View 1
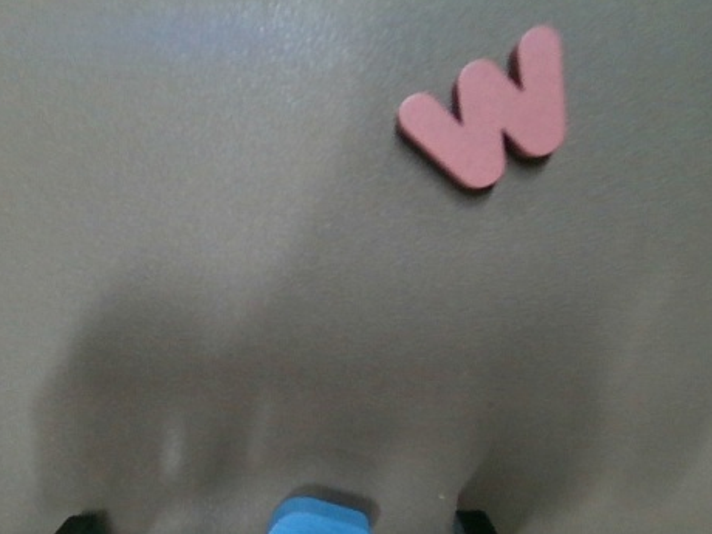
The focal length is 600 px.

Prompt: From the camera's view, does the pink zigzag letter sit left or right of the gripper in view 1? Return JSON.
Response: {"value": "right"}

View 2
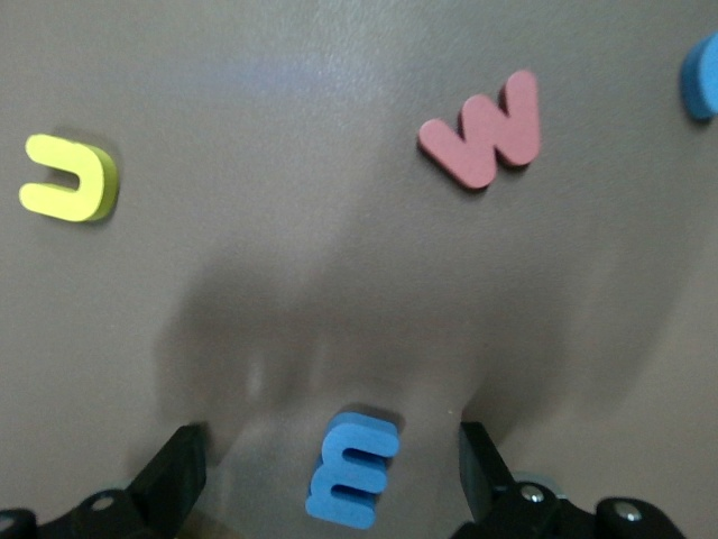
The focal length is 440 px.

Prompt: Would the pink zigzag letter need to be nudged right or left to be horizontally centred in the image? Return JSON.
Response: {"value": "left"}

